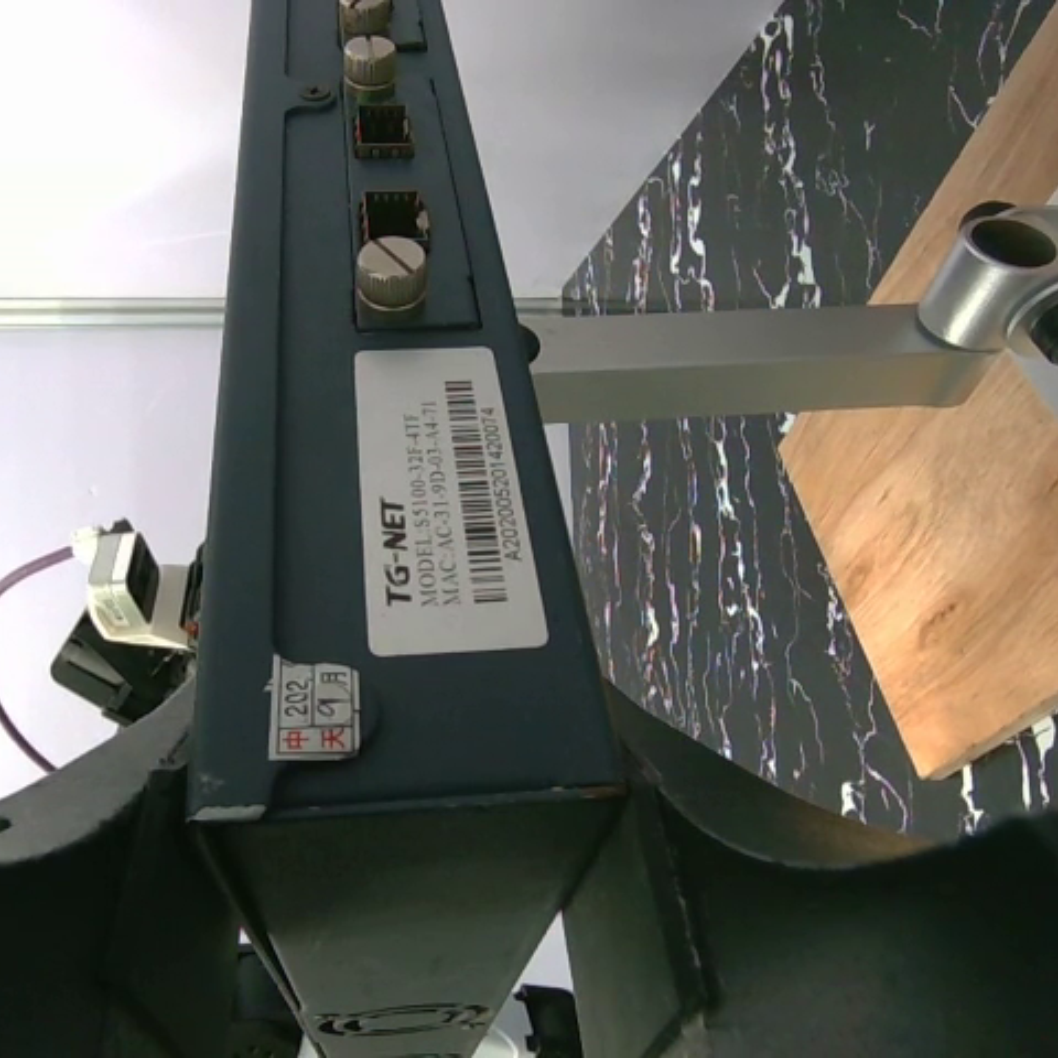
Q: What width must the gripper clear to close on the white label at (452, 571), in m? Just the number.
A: 0.020
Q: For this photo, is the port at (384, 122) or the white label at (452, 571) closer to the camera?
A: white label
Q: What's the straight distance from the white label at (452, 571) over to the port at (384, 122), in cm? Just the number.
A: 9.8
